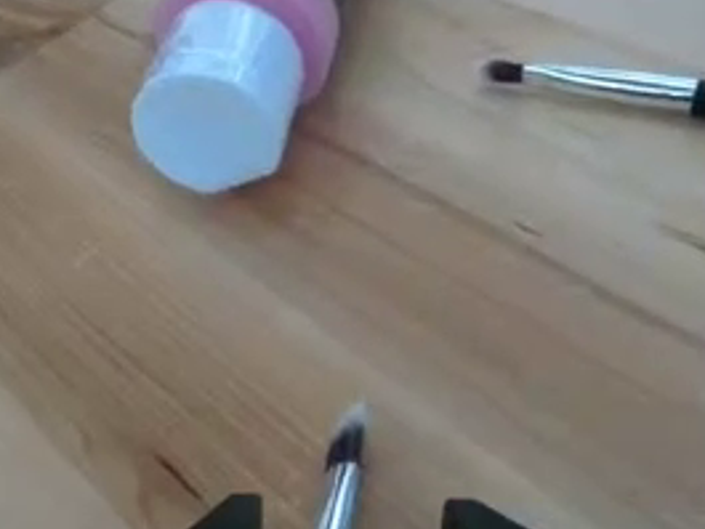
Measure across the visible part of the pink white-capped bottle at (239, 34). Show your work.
Physical size ≈ 3.3 cm
Edge pixels: (158, 11), (335, 61)
Size in pixels = sqrt((335 - 158)^2 + (61 - 11)^2) = 184 px
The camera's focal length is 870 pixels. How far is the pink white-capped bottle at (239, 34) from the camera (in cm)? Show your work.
Distance = focal length * physical size / size in pixels = 870 * 3.3 / 184 = 15.6 cm
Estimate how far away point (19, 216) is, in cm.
17.4
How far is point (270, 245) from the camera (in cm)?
15.4
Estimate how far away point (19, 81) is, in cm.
20.3
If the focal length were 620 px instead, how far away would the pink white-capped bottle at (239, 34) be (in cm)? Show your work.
Distance = focal length * physical size / size in pixels = 620 * 3.3 / 184 = 11.1 cm
